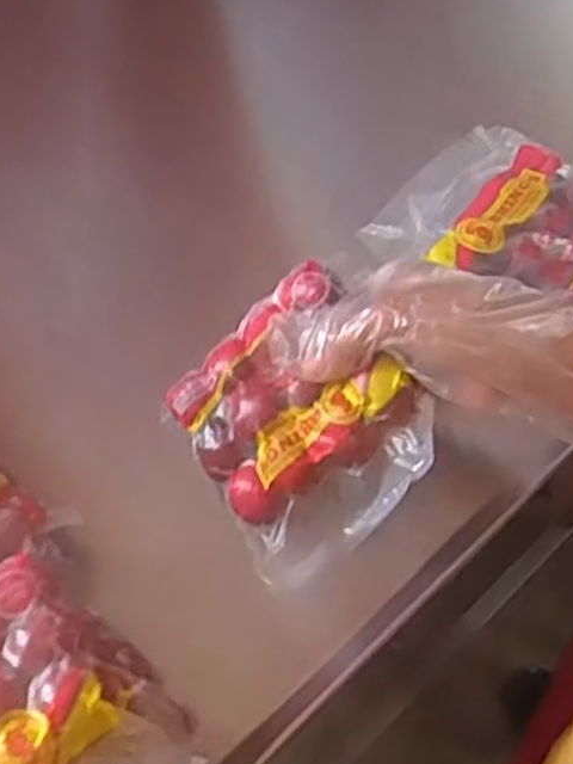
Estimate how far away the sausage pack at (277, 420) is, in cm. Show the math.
Edges: (226, 335), (376, 528)
True size ≈ 12.6 cm
Apparent size = √((376 − 226)² + (528 − 335)²) = 244 px
Focal length ≈ 900 px
Distance = focal length × true size / apparent size = 900 × 12.6 / 244 = 46.5 cm
